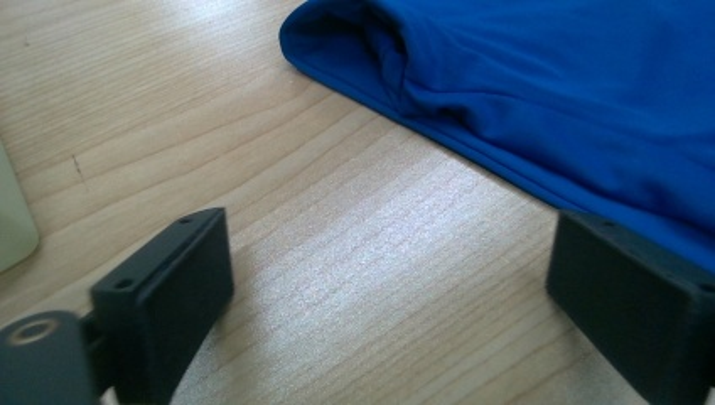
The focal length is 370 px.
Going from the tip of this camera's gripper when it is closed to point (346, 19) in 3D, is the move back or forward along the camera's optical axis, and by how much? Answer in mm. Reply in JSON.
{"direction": "forward", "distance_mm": 23}

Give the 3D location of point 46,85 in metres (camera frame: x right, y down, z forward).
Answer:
(-0.117, -0.044, 0.137)

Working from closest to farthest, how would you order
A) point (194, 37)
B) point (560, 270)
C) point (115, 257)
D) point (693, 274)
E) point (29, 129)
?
point (693, 274), point (560, 270), point (115, 257), point (29, 129), point (194, 37)

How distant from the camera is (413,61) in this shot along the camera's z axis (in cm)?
12.2

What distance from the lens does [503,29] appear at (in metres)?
0.144

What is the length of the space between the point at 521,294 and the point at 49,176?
0.150 metres

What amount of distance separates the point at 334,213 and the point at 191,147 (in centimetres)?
5.5

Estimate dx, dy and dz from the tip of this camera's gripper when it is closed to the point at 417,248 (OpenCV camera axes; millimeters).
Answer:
(8, 6, -7)

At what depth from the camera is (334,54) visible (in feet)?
0.452

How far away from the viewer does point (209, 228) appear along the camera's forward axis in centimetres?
7.9

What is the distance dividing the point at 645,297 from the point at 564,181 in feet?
0.189

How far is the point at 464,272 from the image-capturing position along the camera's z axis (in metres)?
0.103

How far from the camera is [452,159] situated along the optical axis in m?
0.121

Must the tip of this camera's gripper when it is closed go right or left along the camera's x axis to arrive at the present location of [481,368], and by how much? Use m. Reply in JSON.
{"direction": "right", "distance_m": 0.022}

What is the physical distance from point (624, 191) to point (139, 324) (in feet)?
0.418

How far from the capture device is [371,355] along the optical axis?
93 millimetres

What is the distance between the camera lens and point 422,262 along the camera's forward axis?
0.104 metres

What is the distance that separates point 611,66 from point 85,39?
0.207 metres

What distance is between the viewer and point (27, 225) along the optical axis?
0.330ft

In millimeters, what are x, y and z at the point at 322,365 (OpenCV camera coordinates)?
(-9, 41, 92)

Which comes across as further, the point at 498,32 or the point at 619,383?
the point at 498,32

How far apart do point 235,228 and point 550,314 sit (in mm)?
92

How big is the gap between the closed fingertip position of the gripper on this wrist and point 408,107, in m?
0.042

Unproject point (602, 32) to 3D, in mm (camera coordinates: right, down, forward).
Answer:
(97, -67, 143)

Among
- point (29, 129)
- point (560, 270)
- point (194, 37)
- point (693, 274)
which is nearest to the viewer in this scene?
point (693, 274)

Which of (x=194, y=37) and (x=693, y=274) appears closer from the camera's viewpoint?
(x=693, y=274)
